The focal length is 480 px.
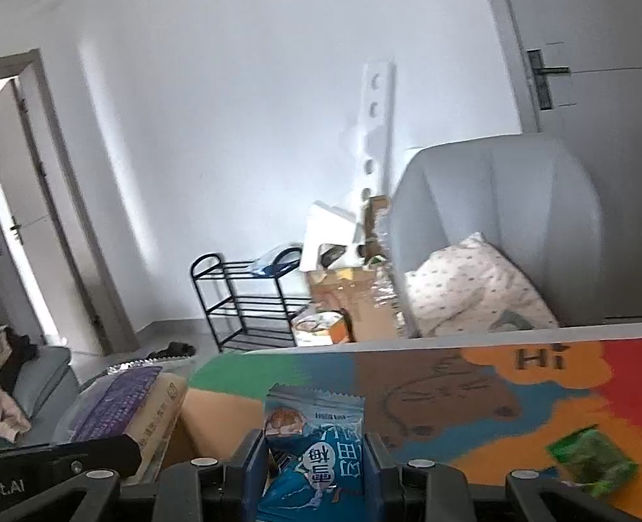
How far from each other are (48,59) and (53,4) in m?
0.38

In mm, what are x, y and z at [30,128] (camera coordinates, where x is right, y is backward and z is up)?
(-1794, -2555, 886)

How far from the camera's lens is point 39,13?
94.31 inches

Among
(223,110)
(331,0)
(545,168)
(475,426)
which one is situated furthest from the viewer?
(223,110)

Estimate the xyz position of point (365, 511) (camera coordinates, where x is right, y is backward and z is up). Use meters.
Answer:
(0.011, -0.110, -0.063)

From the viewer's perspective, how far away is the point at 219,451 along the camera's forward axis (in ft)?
1.14

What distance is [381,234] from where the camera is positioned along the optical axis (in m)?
1.85

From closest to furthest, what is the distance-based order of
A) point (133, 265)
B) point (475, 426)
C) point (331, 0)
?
point (475, 426)
point (331, 0)
point (133, 265)

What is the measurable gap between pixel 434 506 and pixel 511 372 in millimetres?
399

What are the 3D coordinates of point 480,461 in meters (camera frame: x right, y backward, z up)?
(0.123, -0.331, -0.150)

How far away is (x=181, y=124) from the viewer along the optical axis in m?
2.37

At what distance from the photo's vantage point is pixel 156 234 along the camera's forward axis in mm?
2721

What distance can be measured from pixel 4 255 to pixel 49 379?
8.269 feet

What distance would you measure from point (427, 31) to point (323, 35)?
0.44 metres

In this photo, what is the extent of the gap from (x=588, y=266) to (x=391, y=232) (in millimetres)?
427

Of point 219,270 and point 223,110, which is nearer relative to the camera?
point 223,110

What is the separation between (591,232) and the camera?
83.1 cm

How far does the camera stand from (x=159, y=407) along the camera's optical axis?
198 mm

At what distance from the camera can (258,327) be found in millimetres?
2578

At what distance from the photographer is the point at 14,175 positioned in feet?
9.01

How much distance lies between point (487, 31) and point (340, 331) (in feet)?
4.31

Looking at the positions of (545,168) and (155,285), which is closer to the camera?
(545,168)

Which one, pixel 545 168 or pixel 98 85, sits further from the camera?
pixel 98 85
